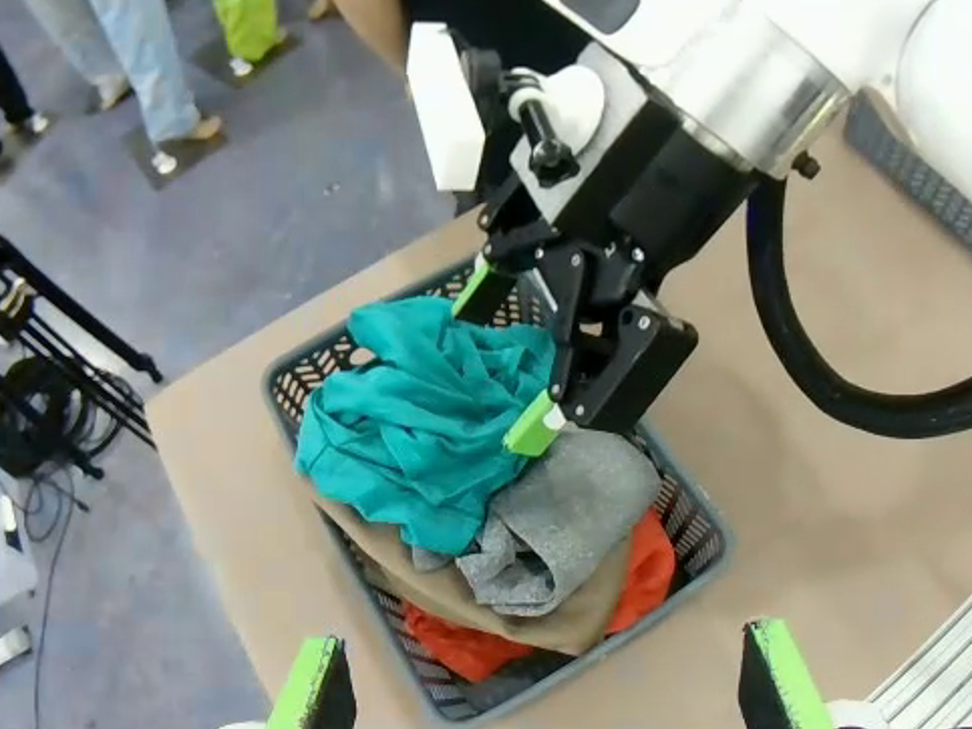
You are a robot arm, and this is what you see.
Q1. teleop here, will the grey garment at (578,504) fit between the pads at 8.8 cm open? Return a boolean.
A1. True

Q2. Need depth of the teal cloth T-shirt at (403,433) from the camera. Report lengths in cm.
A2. 39.8

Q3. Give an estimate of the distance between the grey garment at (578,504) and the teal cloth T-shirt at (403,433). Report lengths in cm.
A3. 11.4

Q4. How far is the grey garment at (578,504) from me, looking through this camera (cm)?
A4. 43.1

